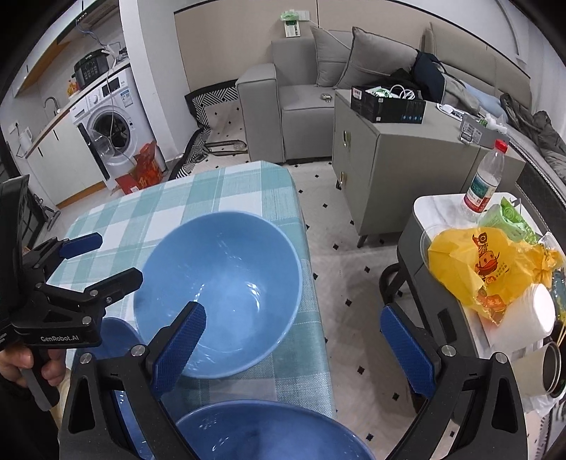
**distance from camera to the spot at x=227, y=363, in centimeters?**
It's about 16.4 centimeters away.

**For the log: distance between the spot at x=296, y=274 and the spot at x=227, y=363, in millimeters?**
About 102 millimeters apart.

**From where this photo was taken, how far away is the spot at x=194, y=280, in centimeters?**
I'd estimate 23.5 centimeters.

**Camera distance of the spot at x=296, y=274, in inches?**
Maybe 7.0 inches.

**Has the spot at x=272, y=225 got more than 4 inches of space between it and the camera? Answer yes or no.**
Yes

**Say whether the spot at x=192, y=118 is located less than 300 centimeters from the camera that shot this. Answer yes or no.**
Yes

